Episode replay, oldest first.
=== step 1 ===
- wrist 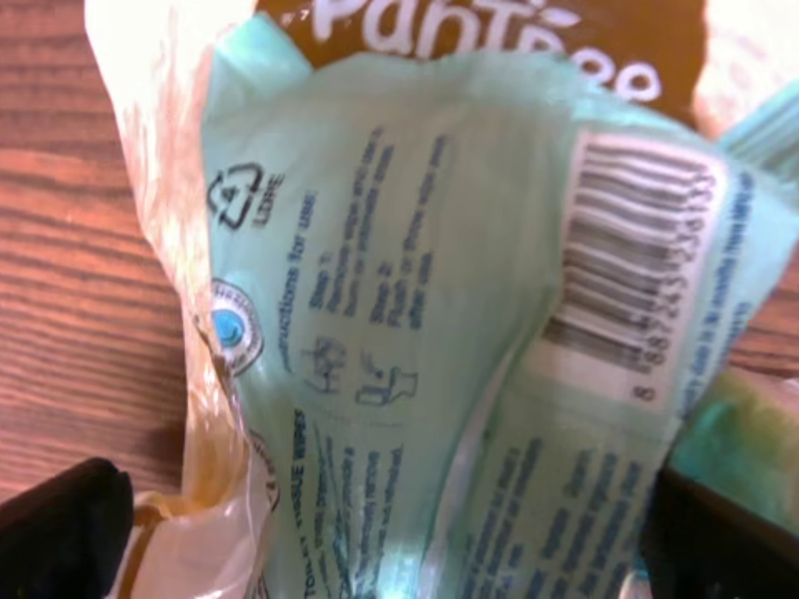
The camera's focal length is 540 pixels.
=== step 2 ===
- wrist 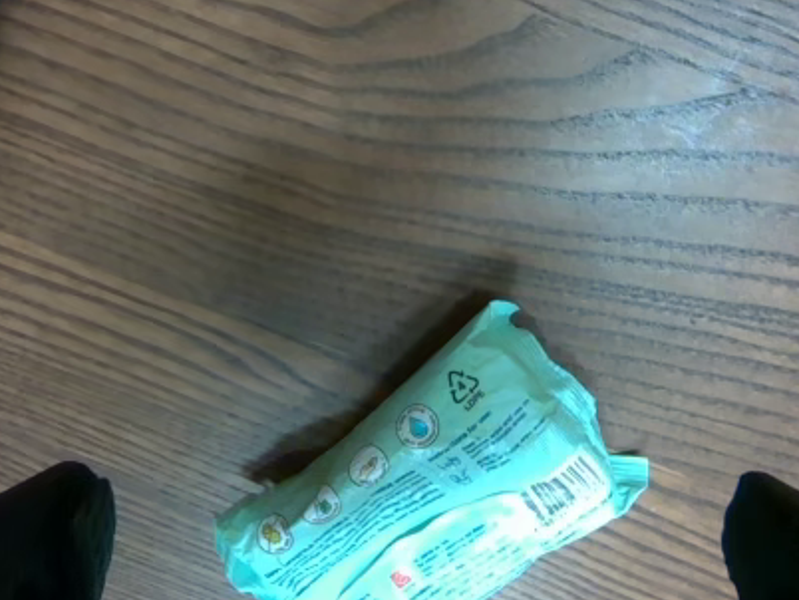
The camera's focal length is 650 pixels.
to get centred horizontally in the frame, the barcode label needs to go left.
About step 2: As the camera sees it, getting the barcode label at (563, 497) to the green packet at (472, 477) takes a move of 2.8 centimeters to the left, 0.7 centimeters up and 0.4 centimeters back.
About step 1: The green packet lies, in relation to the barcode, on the left side of it in the image.
